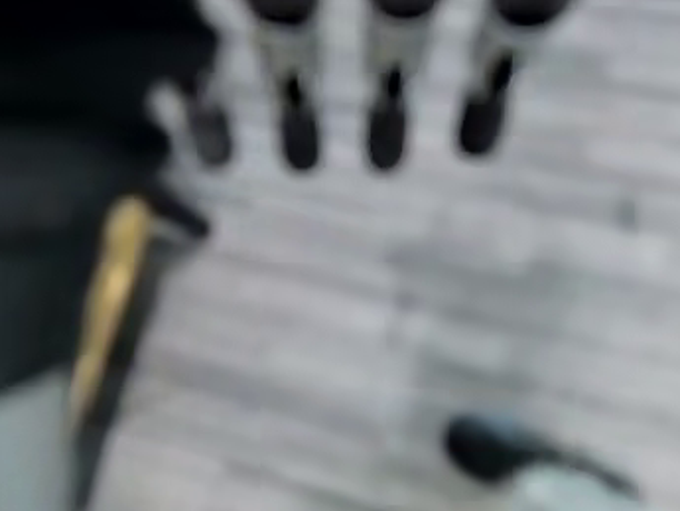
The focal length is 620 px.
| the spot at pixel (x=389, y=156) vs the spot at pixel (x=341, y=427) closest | the spot at pixel (x=389, y=156) |
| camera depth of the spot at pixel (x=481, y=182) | 71 cm |
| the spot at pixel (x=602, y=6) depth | 74 cm |
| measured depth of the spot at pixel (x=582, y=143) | 70 cm |
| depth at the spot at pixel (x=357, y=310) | 70 cm |
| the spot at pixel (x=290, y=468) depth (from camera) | 67 cm |
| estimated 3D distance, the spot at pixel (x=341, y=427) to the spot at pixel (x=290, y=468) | 7 cm |
